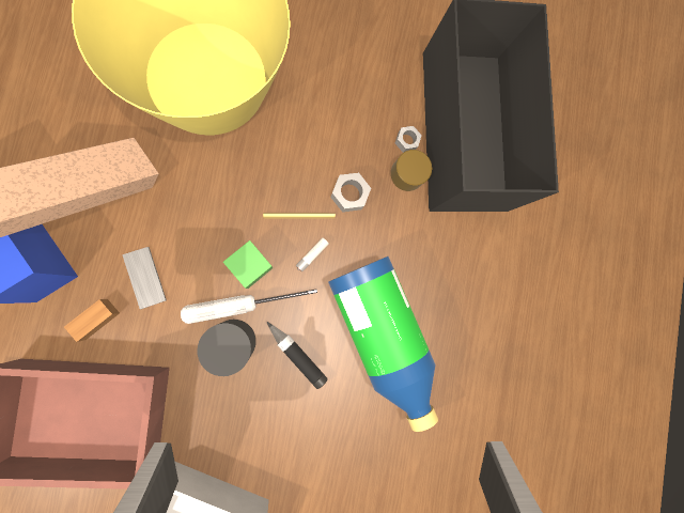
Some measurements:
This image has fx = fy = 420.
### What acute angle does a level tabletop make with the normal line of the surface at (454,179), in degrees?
0°

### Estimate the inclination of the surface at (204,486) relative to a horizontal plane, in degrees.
90°

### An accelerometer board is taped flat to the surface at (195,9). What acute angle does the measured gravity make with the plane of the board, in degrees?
15°

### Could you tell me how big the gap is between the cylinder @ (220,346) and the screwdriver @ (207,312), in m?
0.004 m

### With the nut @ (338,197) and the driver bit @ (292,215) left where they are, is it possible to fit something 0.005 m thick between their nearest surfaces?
yes

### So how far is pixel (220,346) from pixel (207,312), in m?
0.060 m

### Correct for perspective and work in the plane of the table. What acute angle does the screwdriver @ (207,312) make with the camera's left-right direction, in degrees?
10°

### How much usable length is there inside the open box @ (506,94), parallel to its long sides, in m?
0.193 m

